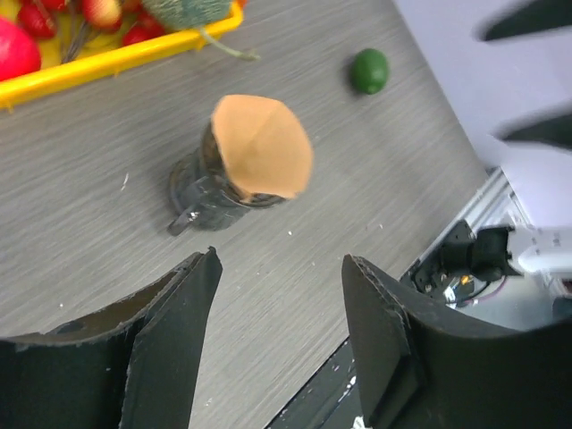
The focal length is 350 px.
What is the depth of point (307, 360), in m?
0.52
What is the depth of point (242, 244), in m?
0.50
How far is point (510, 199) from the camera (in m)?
0.83
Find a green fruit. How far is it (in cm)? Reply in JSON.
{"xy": [370, 67], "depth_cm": 60.3}
